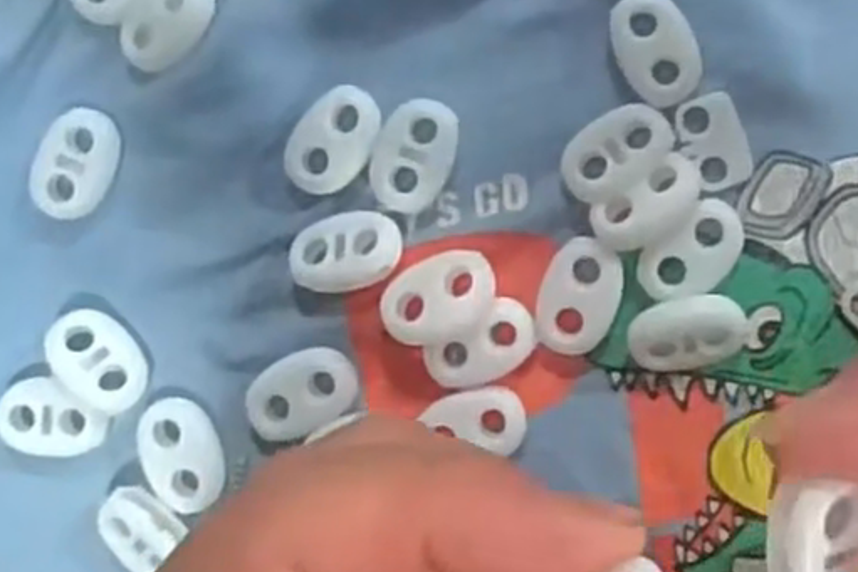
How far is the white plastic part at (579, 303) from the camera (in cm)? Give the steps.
Edge pixels: (581, 236), (580, 356)
Physical size ≈ 2.3 cm
Apparent size = √((581 − 580)² + (356 − 236)²) = 120 px
Focal length ≈ 1130 px
Distance = focal length × physical size ÷ apparent size = 1130 × 2.3 ÷ 120 = 21.7 cm
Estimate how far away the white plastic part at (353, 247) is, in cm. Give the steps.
Edge pixels: (288, 252), (403, 252)
Physical size ≈ 2.2 cm
Apparent size = 403 − 288 = 115 px
Distance = focal length × physical size ÷ apparent size = 1130 × 2.2 ÷ 115 = 21.6 cm
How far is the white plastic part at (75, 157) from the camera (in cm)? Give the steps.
Edge pixels: (75, 107), (75, 220)
Physical size ≈ 2.2 cm
Apparent size = 220 − 107 = 113 px
Distance = focal length × physical size ÷ apparent size = 1130 × 2.2 ÷ 113 = 22.0 cm
